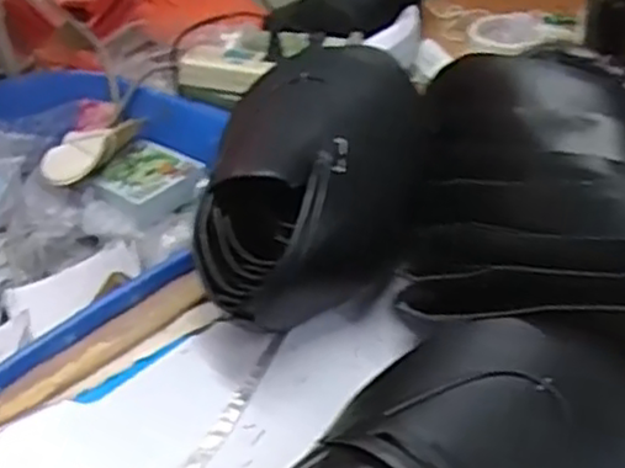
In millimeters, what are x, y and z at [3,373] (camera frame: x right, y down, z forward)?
(-219, 99, 582)

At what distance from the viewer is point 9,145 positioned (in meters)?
0.96

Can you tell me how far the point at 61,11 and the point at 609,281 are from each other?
841mm

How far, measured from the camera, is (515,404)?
41.1 centimetres

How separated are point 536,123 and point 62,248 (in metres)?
0.54

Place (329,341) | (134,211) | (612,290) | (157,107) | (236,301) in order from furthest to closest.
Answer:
(157,107), (134,211), (329,341), (236,301), (612,290)

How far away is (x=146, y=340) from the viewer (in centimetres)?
61.2

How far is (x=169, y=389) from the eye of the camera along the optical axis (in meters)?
0.57

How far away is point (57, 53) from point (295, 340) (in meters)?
0.68

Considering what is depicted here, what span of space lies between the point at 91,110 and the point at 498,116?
575mm

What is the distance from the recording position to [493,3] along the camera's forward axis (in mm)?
1283

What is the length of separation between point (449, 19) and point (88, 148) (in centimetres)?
57.6

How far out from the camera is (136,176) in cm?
90.6

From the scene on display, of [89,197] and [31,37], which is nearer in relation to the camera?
[89,197]

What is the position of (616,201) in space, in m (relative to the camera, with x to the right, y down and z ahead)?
(0.184, -0.020, 0.508)

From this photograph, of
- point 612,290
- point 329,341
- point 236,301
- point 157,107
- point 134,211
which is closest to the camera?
point 612,290

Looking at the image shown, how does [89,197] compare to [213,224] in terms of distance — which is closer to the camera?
[213,224]

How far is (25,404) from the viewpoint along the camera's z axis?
0.57 m

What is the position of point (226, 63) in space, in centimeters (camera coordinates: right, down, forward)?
(-9.8, -19.4, 94.1)

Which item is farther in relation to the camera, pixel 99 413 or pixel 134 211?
pixel 134 211

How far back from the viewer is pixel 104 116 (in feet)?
3.28

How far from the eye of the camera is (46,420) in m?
0.56

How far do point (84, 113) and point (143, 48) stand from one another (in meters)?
0.12
